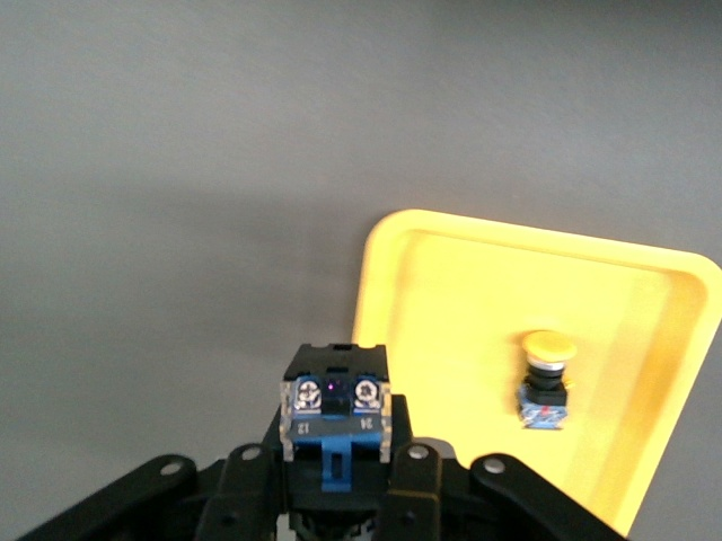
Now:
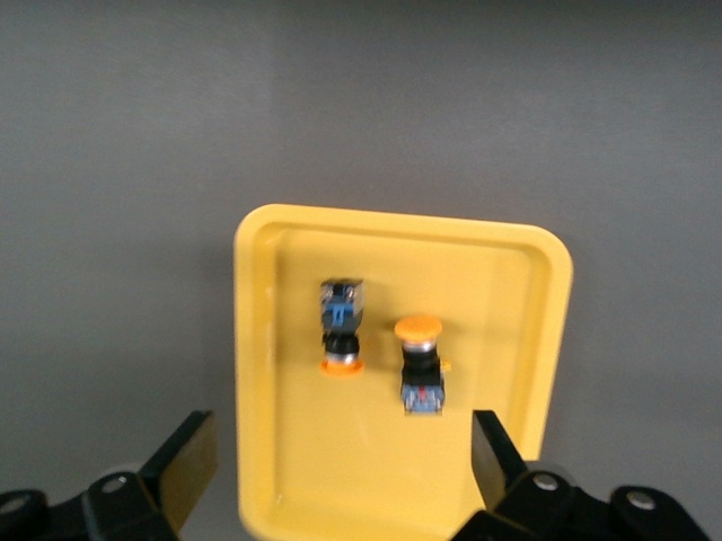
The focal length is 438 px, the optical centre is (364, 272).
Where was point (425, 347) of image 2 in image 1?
[554, 367]
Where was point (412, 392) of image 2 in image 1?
[535, 410]
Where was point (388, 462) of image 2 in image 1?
hidden
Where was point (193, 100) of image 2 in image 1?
[326, 83]
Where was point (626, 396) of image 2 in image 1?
out of view
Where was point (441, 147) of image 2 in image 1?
[600, 160]
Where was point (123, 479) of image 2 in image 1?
on the gripper
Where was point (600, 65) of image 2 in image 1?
out of view
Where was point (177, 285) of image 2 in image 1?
[283, 280]
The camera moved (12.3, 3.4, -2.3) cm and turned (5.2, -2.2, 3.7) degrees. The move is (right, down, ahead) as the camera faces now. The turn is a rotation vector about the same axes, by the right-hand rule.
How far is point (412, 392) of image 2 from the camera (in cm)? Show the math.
In image 1: (535, 410)
Lens distortion: small
Without the rotation = (535, 410) rotated by (-5.2, 2.2, -3.7) degrees = (571, 445)
Shift in x = 571 - 412 = 159 px
Pixels from centre = 571 - 364 = 207 px
Depth = (focal length · move right - pixels from centre · move ahead) / shift = (438 · 12.3 - 207 · (-2.3)) / 159 = (5387.4 - (-476.1)) / 159 = 5863.5 / 159 = 36.9 cm
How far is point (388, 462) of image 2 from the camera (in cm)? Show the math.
In image 1: hidden, so can't triangulate
Depth by eye ≈ 41.8 cm
